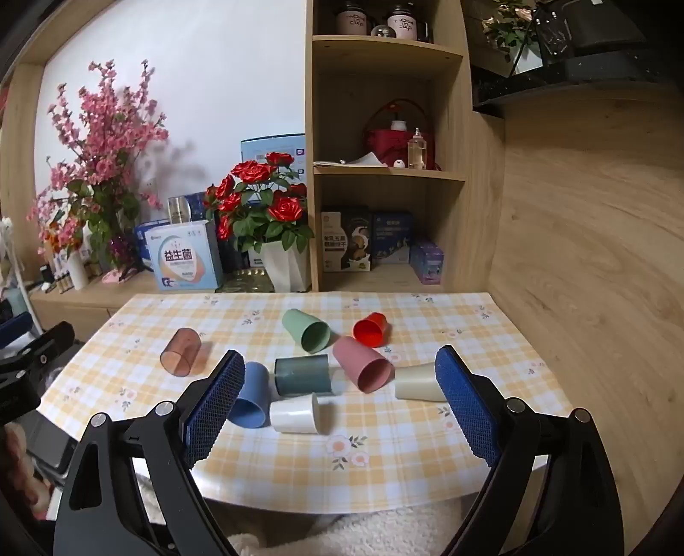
1. Using a camera-centered coordinate system with x right, y down, z forward, where is the flower vase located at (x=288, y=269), in centimeters?
(-14.0, -4.3, 75.2)
